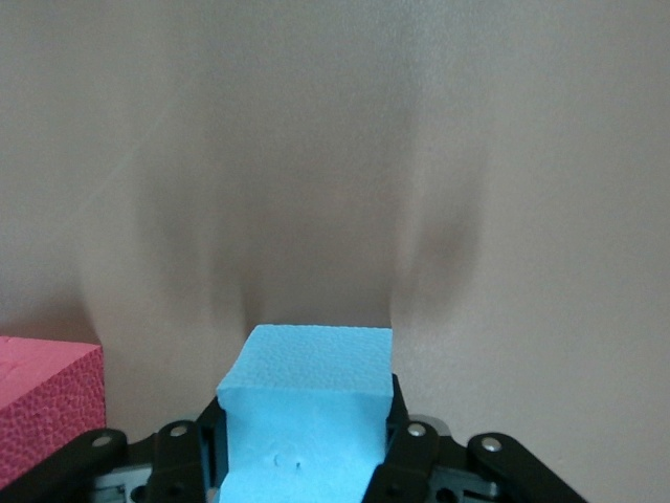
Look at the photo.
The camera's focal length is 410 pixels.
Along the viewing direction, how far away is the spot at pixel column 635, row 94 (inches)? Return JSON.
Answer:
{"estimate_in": 6.0}
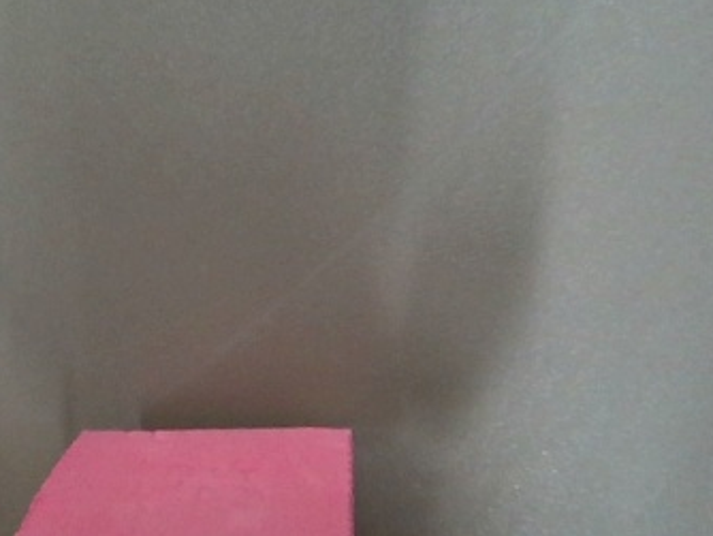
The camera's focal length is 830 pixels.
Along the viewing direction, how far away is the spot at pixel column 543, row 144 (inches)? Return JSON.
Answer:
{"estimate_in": 7.0}
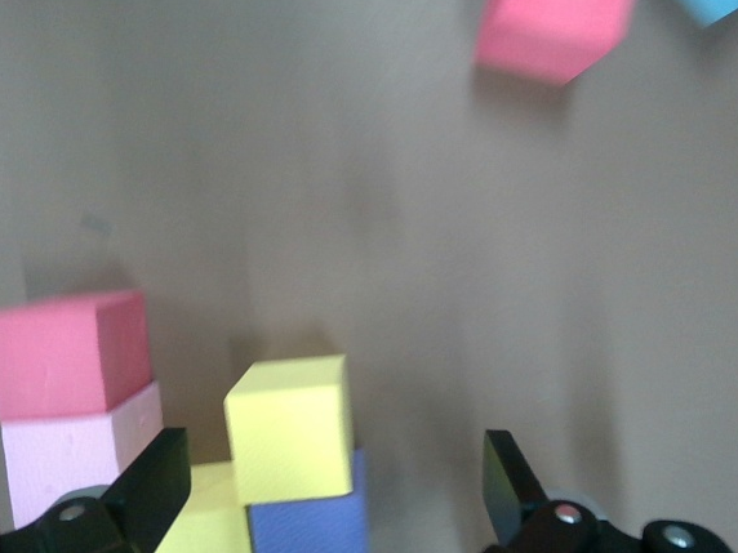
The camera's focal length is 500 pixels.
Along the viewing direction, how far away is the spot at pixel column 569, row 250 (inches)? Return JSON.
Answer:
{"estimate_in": 12.3}
